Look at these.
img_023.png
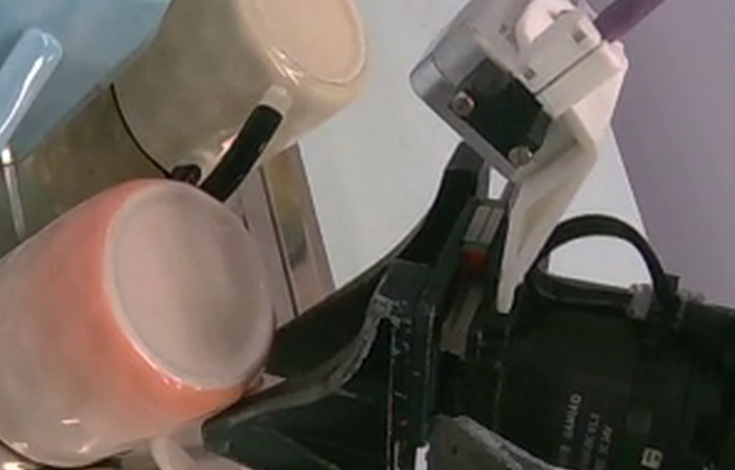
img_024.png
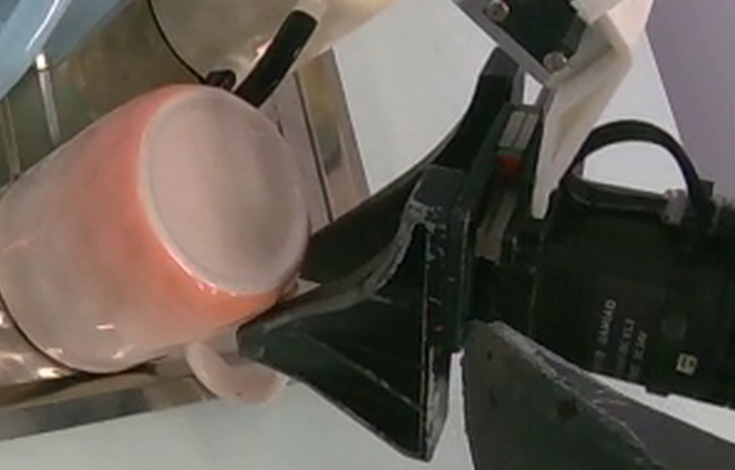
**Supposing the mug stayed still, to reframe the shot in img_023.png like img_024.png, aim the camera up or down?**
down

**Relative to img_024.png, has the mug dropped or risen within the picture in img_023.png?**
dropped

